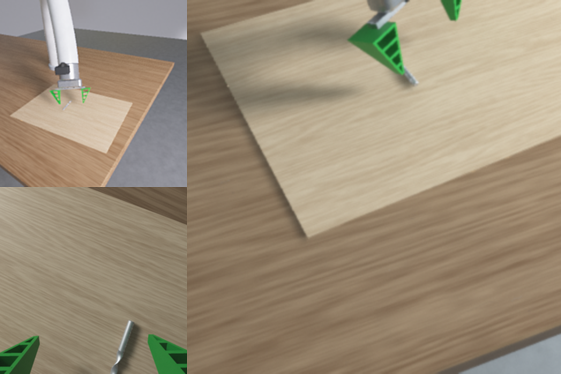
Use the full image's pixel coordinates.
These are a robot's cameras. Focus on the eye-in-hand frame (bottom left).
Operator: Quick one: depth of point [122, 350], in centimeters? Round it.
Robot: 14
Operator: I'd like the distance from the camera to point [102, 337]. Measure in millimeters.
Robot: 146
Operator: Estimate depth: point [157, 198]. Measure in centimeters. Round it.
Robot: 17
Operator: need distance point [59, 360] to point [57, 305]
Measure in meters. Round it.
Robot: 0.05
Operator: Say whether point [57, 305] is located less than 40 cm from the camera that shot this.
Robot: yes
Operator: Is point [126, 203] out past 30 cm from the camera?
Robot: no
